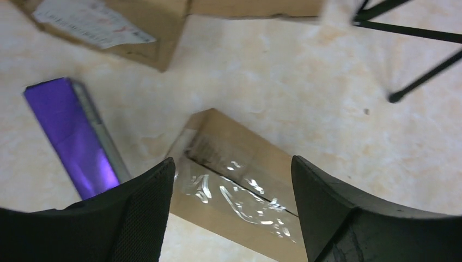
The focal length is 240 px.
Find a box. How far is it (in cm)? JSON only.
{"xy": [233, 196], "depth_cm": 20.5}
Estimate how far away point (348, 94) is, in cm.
39.8
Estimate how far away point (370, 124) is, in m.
0.416
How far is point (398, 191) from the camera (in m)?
0.443
